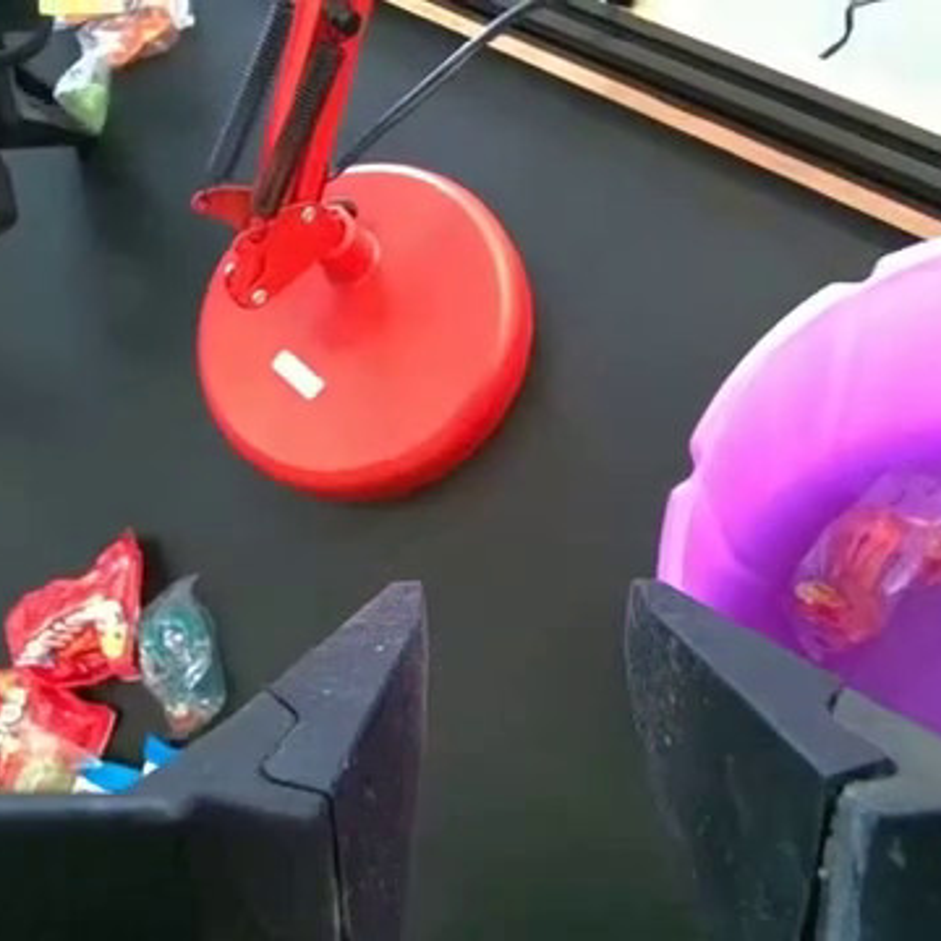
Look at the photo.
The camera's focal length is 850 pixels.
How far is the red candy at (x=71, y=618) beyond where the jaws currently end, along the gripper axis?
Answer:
roughly 22.6 cm
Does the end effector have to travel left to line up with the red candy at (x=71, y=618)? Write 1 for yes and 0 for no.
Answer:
1
